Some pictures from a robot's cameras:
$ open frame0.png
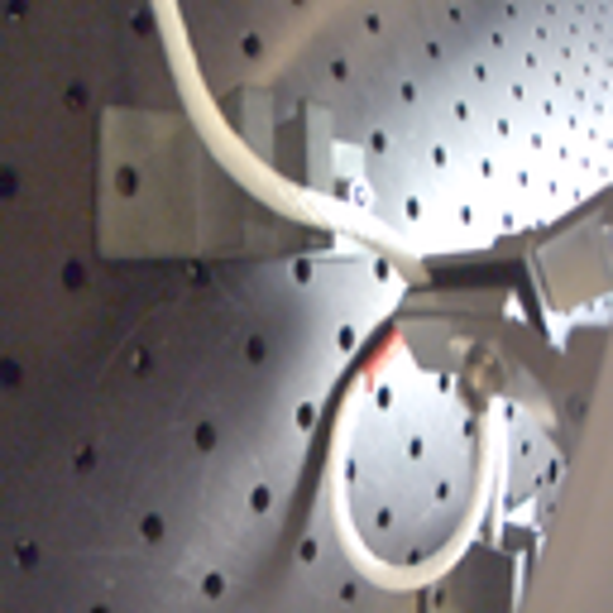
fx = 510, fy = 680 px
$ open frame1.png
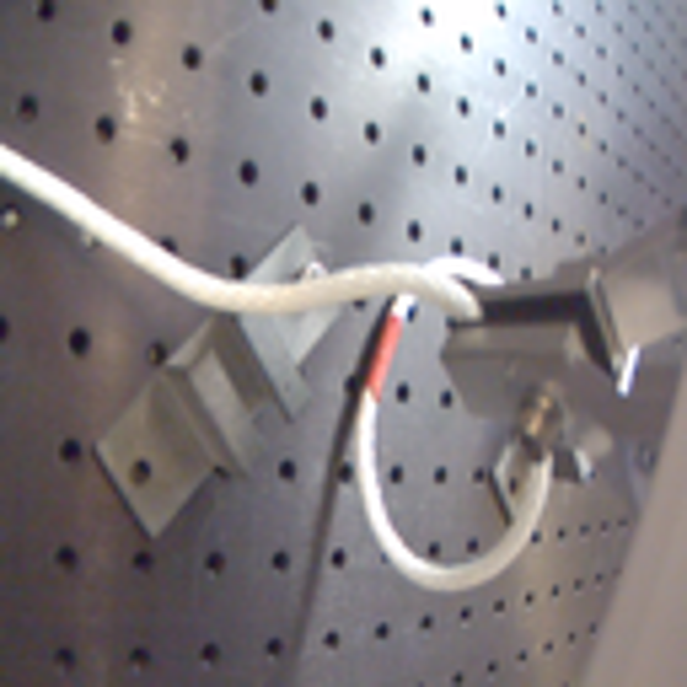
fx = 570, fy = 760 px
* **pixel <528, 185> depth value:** 263 millimetres.
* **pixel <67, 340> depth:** 147 millimetres.
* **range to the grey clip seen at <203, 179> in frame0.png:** 128 millimetres.
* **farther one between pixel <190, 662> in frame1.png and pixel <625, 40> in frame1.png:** Pixel <625, 40> in frame1.png.
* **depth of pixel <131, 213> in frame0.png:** 119 millimetres.
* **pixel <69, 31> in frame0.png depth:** 109 millimetres.
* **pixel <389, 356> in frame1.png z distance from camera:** 204 millimetres.
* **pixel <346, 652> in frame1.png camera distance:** 204 millimetres.
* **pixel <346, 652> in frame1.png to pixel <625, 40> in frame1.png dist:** 334 millimetres.
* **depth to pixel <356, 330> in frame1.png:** 205 millimetres.
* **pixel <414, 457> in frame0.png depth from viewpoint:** 188 millimetres.
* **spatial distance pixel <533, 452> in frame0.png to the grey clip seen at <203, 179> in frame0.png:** 202 millimetres.
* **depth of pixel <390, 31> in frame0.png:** 176 millimetres.
